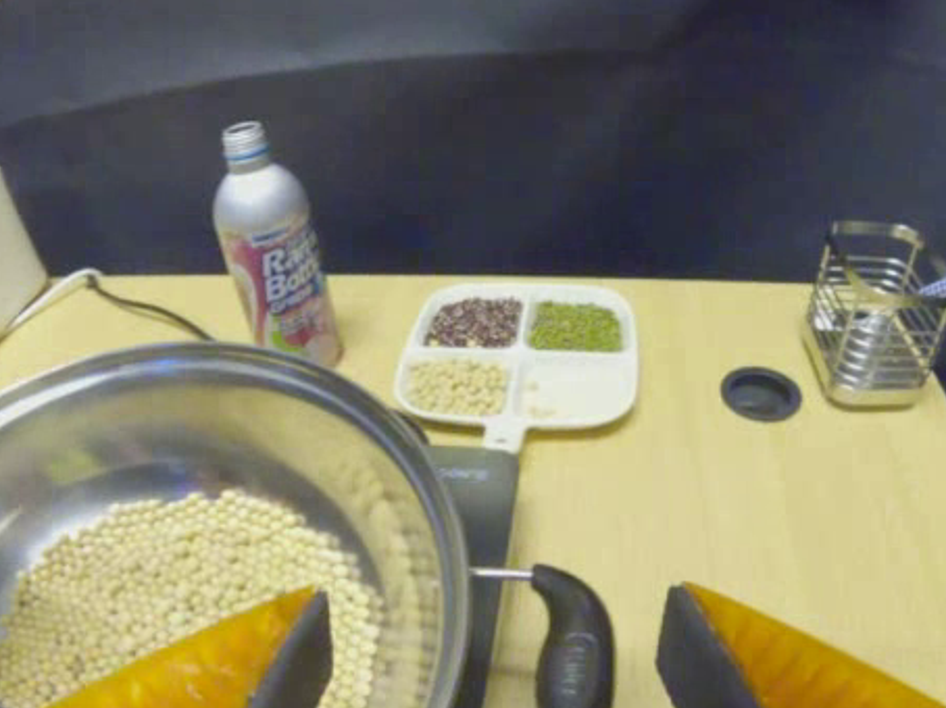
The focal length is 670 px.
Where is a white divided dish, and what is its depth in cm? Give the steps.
Position in the image: (563, 386)
Edge pixels: (399, 367), (638, 367)
Apparent size = 638 - 399 = 239 px
Actual size ≈ 16.0 cm
Distance from the camera = focal length · actual size / apparent size = 670 · 16.0 / 239 = 44.9 cm
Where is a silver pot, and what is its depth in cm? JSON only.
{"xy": [157, 421], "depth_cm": 28.3}
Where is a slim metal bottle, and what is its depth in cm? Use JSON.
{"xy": [267, 240], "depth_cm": 39.9}
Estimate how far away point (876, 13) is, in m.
0.442
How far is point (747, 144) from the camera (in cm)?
55.4
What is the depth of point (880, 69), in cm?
47.4
